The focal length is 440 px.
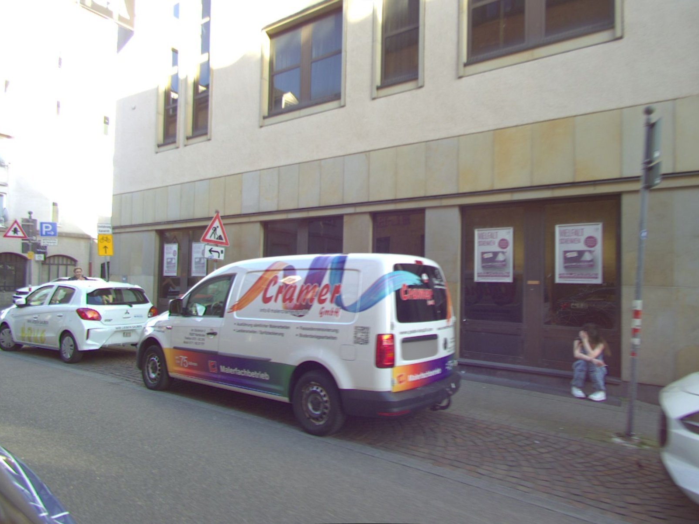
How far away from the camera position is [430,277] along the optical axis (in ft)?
14.7

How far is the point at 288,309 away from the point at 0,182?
77.0 feet

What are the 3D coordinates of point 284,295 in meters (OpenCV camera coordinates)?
(-0.69, 0.35, 4.70)

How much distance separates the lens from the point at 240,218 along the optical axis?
10.4 metres

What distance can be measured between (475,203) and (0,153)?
2399 centimetres

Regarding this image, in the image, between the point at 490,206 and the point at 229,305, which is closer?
the point at 229,305

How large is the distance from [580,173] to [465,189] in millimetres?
1758

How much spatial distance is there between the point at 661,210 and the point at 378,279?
4240mm

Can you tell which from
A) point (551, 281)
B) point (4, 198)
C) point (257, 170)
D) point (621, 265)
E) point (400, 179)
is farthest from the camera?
point (4, 198)

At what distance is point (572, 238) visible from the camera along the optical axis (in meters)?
6.34

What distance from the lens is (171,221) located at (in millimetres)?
12083

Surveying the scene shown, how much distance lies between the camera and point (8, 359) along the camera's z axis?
8378 millimetres

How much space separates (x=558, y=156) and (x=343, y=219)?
13.6ft

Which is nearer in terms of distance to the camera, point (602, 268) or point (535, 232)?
point (602, 268)

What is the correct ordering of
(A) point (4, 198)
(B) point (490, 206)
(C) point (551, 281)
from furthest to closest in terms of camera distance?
(A) point (4, 198)
(B) point (490, 206)
(C) point (551, 281)

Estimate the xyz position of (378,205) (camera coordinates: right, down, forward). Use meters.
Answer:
(0.55, -1.02, 8.10)

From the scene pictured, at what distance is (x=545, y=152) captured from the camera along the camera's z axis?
6.48 m

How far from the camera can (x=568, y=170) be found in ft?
20.6

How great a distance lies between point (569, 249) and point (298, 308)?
4.25 meters

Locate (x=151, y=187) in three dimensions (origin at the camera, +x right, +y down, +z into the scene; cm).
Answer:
(-561, -207, 1267)

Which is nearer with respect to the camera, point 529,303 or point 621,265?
point 621,265

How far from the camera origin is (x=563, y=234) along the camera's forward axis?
6401mm

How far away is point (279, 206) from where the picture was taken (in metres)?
9.70
